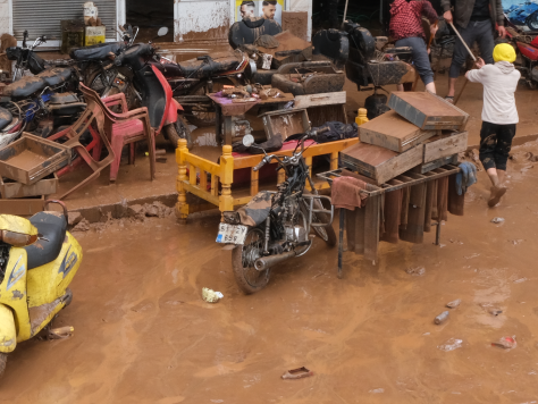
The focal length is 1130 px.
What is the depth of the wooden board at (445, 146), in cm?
921.1
